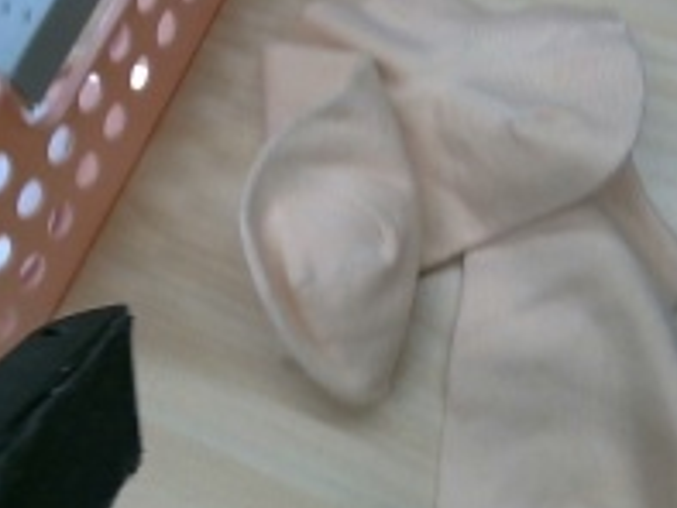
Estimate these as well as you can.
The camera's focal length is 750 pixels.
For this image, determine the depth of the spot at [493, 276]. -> 7.9 inches
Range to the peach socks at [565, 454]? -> 7.3 inches
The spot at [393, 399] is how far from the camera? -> 7.6 inches
